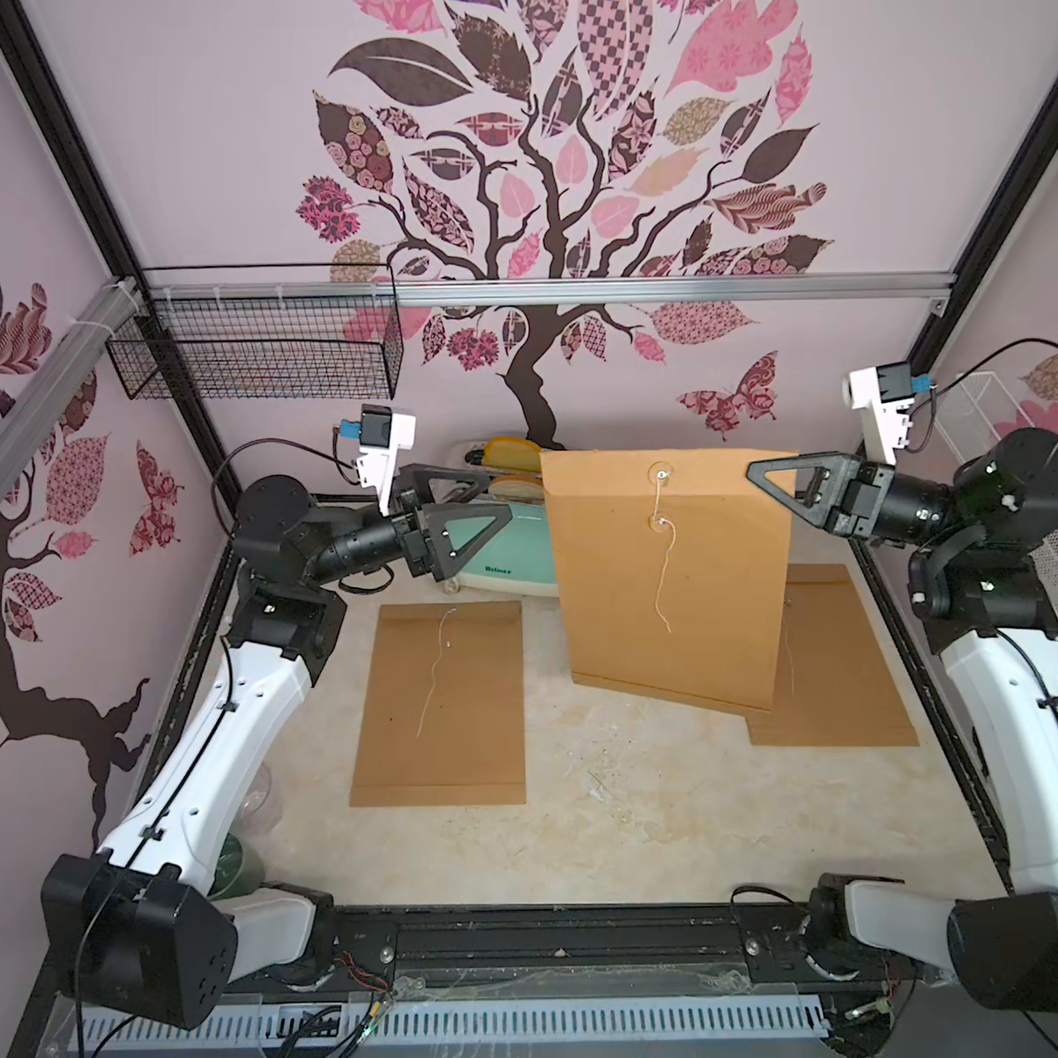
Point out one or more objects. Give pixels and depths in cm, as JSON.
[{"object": "black wire basket", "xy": [331, 329], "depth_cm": 95.1}]
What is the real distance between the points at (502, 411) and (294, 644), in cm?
69.2
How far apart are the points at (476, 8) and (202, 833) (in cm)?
85.5
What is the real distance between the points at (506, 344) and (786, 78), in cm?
49.1
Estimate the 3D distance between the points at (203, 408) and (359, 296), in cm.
37.7
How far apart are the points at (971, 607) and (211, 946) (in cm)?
60.0
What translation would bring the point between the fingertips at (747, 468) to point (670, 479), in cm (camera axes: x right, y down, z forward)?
-6.3, 0.7, 2.3
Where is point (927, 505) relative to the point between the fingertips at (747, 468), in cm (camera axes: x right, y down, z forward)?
13.1, 3.7, -4.8
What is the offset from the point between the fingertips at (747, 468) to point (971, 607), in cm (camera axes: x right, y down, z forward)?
14.0, 11.8, -8.6
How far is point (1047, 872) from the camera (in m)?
0.400
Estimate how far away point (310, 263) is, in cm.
92.5
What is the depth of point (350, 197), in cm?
85.8
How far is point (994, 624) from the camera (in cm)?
47.9
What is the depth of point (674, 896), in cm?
78.8
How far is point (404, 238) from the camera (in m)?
0.900
